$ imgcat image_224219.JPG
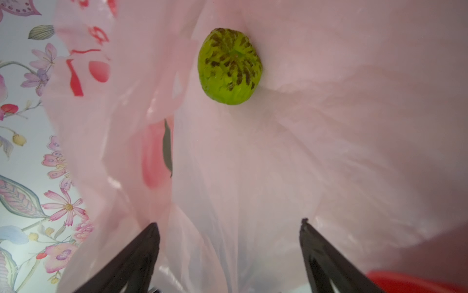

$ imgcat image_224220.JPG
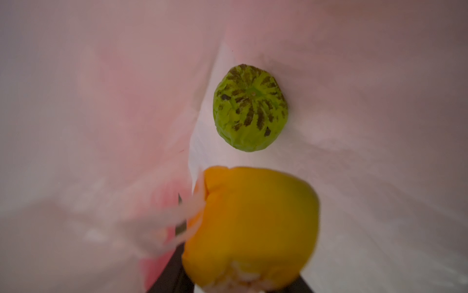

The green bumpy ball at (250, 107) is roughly 6.2 cm across.
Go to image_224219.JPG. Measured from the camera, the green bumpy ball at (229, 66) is 14.9 cm away.
